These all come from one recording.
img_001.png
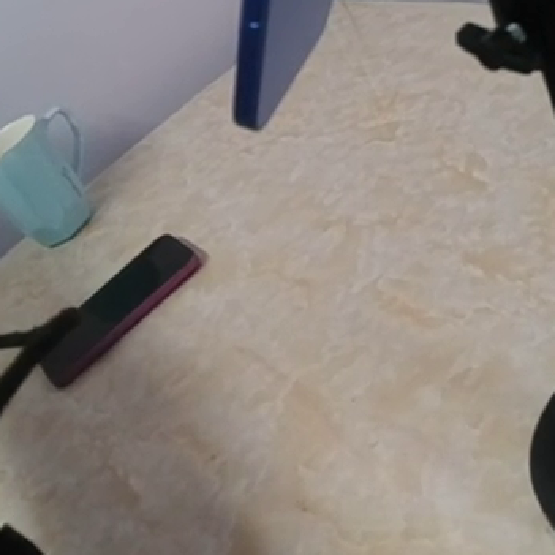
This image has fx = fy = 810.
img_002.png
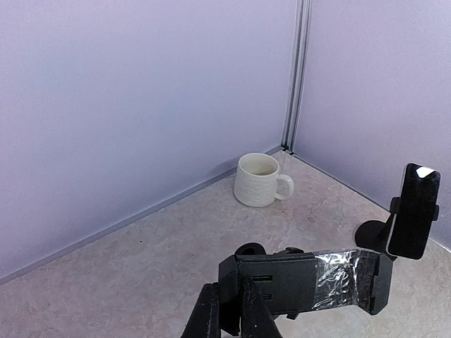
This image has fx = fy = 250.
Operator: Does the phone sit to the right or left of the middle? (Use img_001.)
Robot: left
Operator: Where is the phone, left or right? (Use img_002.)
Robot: right
